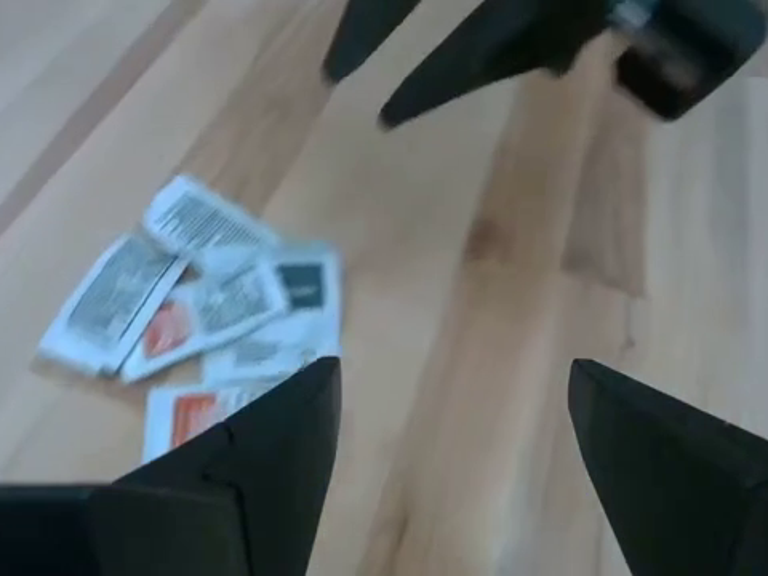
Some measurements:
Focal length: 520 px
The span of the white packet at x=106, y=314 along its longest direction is 54 mm.
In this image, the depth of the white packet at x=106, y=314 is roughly 191 mm.
